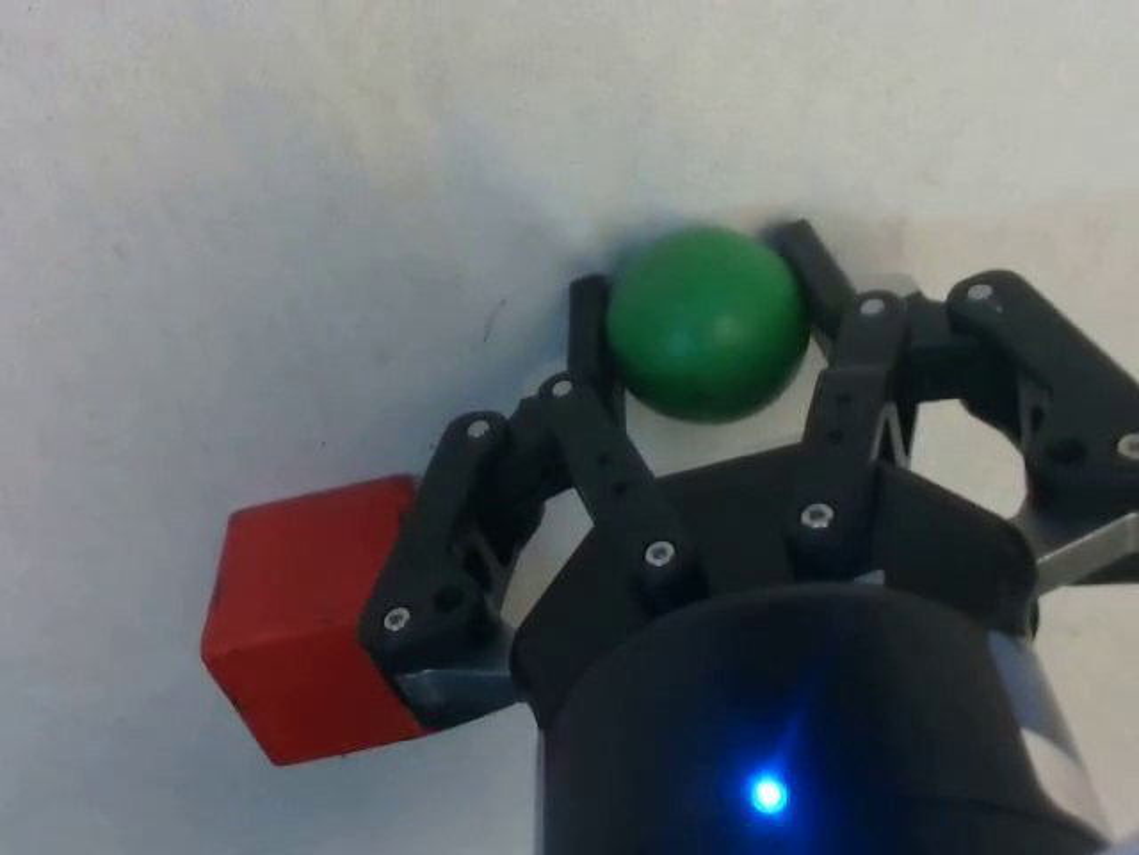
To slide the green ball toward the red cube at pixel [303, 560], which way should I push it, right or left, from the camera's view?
left
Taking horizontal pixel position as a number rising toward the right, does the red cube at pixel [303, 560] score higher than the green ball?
no
